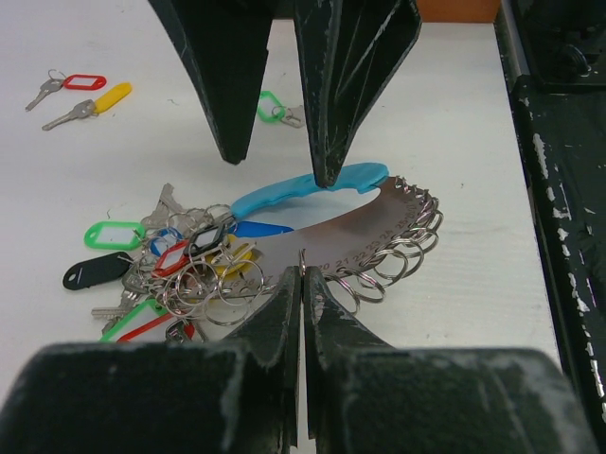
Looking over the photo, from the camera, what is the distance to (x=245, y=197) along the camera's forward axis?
0.260 metres

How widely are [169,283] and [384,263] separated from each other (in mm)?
129

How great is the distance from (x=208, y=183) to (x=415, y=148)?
0.165 metres

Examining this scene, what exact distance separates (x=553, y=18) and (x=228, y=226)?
1.131 feet

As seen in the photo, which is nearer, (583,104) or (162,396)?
(162,396)

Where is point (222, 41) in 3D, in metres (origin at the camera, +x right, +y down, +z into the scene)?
(-0.035, -0.074, 0.146)

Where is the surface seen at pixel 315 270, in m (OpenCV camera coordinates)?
(0.003, 0.016, 0.138)

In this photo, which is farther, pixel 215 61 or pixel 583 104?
pixel 583 104

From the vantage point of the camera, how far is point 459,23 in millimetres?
391

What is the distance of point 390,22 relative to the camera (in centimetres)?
15.0

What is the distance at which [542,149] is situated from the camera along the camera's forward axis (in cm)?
27.7

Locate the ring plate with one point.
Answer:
(369, 241)

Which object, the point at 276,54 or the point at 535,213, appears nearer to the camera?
the point at 535,213

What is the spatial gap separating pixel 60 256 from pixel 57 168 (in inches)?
3.87

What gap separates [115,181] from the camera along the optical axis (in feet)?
0.986

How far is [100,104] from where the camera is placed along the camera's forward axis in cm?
35.9

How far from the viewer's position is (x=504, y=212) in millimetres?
250

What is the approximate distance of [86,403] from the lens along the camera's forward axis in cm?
3.0
